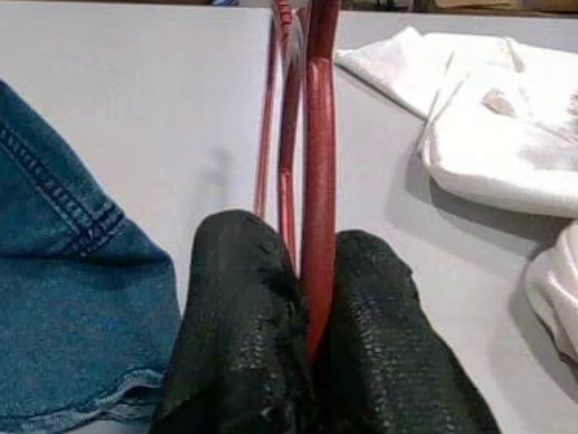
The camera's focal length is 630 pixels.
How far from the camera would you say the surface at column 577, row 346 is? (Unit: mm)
233 millimeters
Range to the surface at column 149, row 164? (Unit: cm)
37 centimeters
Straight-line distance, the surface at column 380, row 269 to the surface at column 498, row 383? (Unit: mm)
183 millimeters
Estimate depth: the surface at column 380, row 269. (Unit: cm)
8 centimeters
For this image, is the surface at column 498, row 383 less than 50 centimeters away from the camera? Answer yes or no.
Yes
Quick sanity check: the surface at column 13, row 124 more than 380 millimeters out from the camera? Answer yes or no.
No
